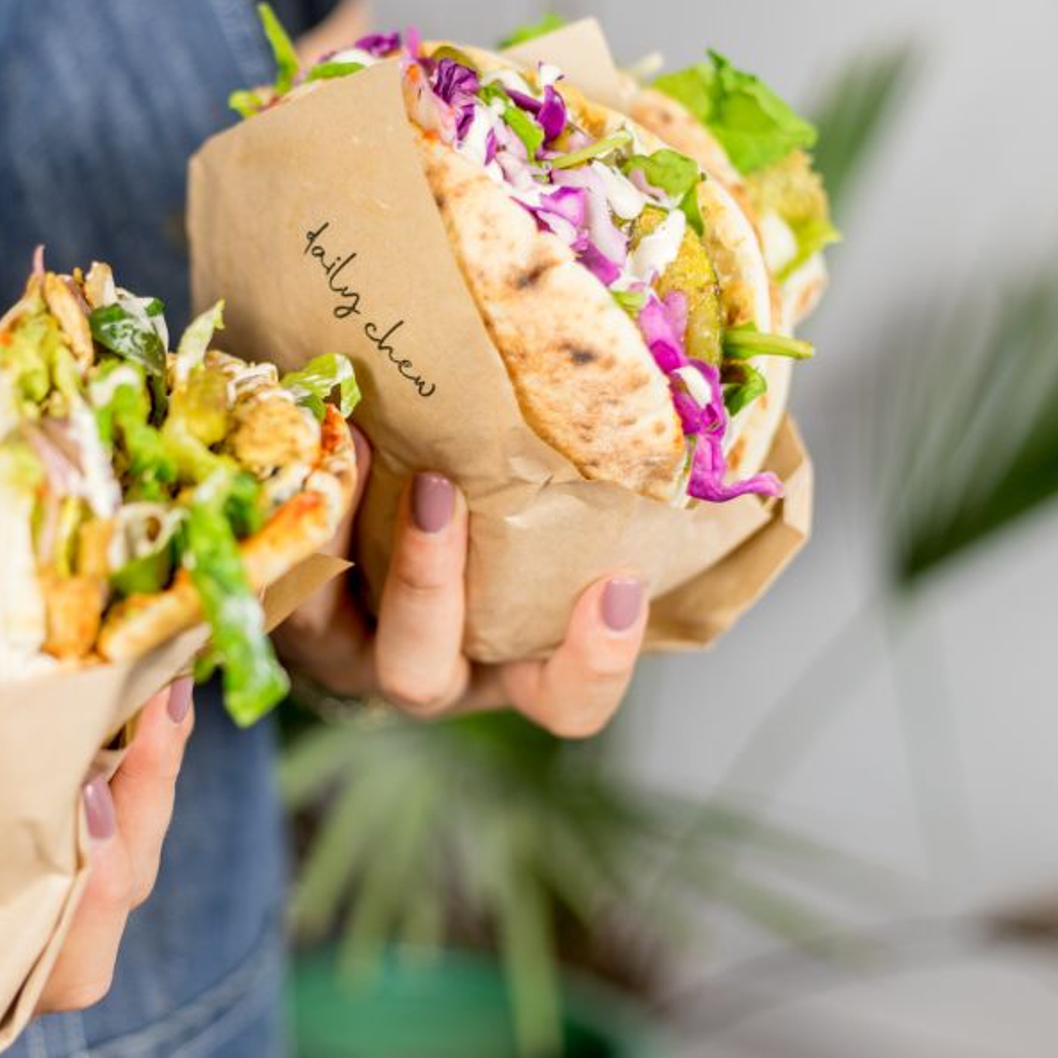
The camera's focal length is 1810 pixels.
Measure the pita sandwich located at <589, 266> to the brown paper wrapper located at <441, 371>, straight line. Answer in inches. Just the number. 1.7
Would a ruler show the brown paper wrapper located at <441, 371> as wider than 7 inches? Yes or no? No
